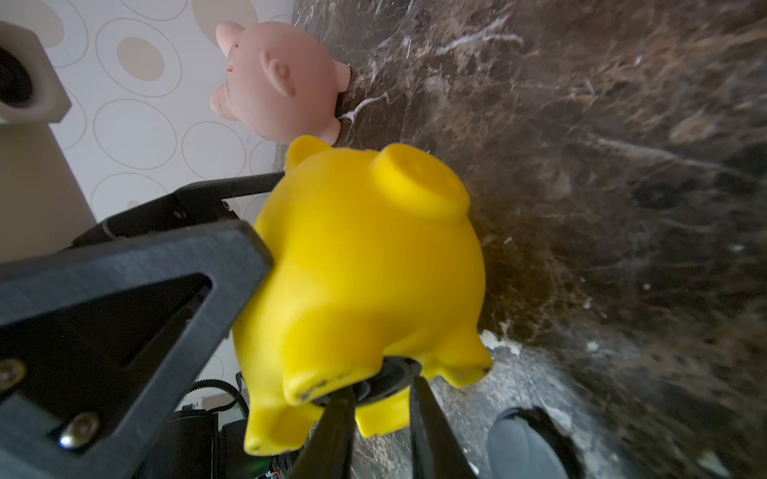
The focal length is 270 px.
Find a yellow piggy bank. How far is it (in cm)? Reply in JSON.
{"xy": [360, 313], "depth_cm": 7.3}
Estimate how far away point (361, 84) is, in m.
0.248
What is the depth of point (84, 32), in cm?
40.0
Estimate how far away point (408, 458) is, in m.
0.164
